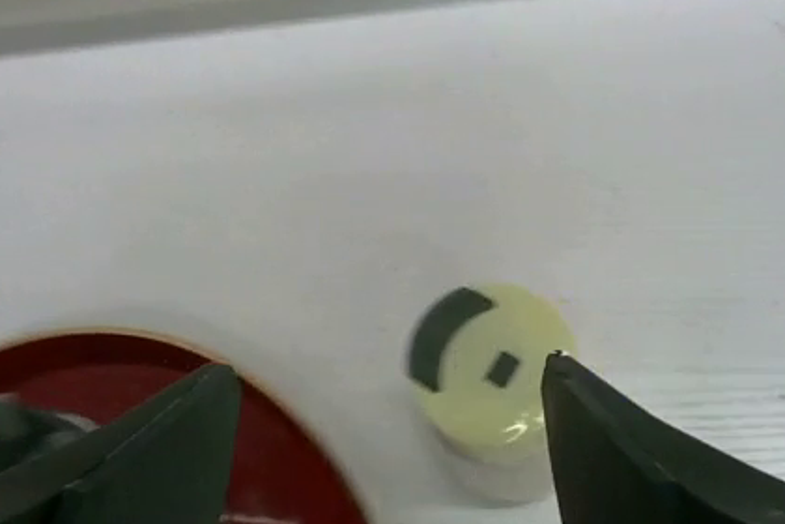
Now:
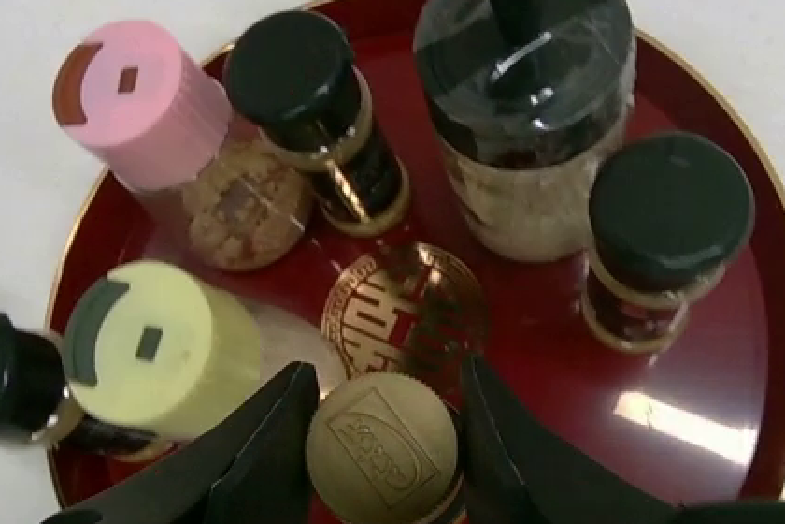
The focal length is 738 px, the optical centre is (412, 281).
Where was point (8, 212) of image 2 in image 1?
out of view
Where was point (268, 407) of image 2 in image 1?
on the gripper
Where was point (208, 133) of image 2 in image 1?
out of view
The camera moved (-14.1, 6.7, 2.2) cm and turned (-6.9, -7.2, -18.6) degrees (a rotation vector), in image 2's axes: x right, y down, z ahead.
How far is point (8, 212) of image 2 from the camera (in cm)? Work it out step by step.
In image 1: out of view, so can't triangulate
Depth by eye ≈ 36.5 cm
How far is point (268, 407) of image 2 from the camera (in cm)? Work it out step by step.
In image 1: it moves with the camera, so can't triangulate
Depth by eye ≈ 11.5 cm
